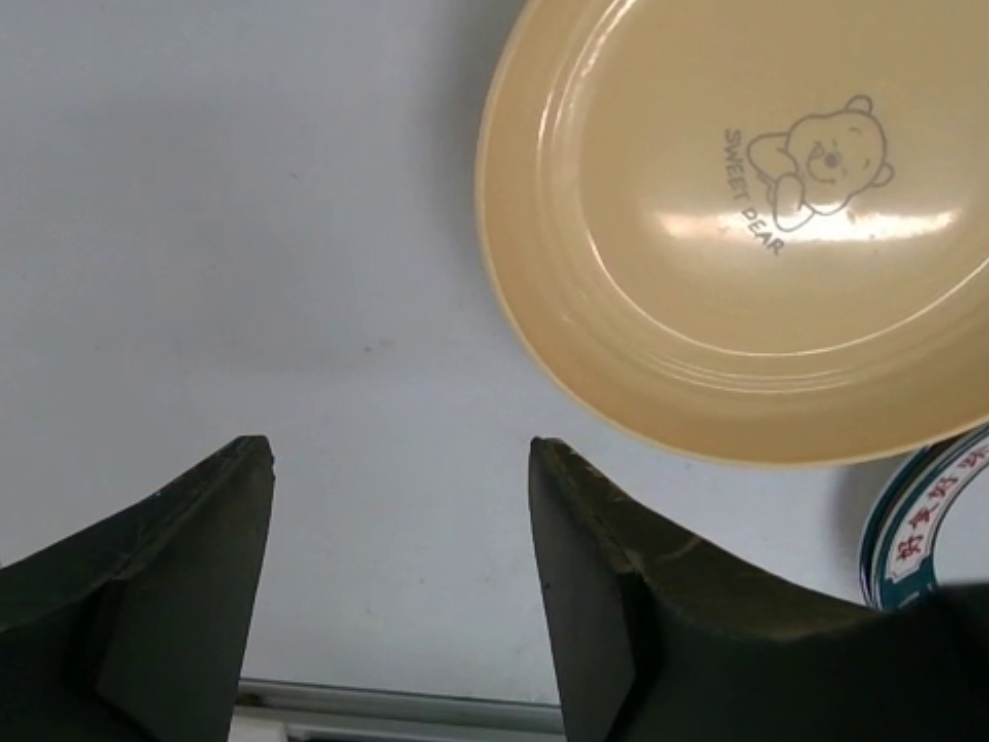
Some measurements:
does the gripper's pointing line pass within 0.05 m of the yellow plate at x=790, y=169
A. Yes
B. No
B. No

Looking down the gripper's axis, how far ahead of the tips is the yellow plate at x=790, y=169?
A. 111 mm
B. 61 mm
A. 111 mm

